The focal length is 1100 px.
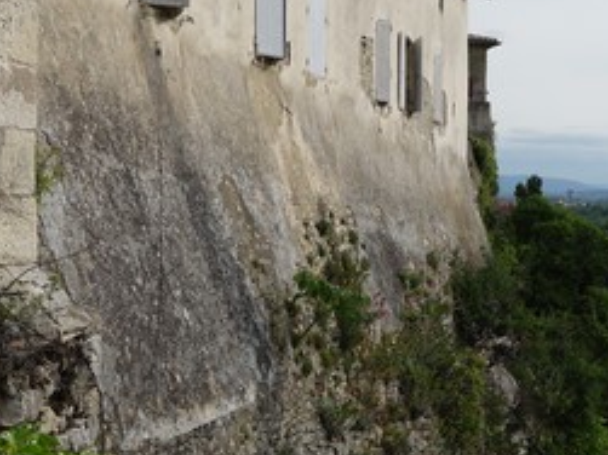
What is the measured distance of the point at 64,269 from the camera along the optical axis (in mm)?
5503

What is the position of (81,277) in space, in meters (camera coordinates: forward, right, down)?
(5.73, -1.13, 0.25)

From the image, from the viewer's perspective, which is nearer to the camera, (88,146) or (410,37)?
(88,146)

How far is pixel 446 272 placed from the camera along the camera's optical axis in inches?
618

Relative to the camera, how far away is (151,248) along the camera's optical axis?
6.73 metres

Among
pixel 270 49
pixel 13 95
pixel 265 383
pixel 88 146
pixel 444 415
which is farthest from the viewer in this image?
pixel 444 415

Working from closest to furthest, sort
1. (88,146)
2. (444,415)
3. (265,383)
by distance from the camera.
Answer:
1. (88,146)
2. (265,383)
3. (444,415)

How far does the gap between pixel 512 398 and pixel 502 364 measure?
2.04 feet

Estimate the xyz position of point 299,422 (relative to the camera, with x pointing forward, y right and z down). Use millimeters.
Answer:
(8523, -30, 1462)

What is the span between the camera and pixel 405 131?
52.2 ft

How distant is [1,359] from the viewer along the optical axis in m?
4.28

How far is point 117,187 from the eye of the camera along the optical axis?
6464 millimetres

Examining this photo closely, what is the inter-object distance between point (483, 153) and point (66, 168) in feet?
58.8

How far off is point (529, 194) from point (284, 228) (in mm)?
17730

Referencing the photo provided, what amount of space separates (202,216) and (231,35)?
2.01m

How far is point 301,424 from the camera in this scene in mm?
8547

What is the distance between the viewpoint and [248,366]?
7740mm

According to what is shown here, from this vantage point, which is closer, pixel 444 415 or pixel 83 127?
pixel 83 127

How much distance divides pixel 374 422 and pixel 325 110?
3.50 m

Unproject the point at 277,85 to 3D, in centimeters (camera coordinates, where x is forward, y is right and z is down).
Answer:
(1023, -25, -132)

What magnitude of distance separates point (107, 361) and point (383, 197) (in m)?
8.08

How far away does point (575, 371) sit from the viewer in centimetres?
1645

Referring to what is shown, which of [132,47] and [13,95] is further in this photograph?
[132,47]
